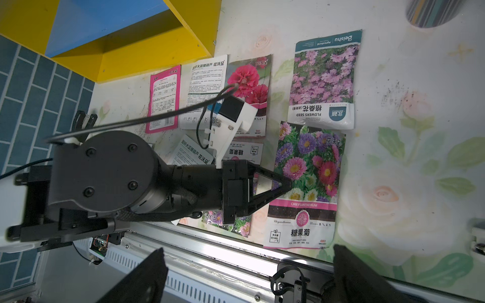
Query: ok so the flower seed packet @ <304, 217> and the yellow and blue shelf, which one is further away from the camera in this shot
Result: I think the yellow and blue shelf.
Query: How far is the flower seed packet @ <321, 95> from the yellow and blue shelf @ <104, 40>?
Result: Close to 0.786 m.
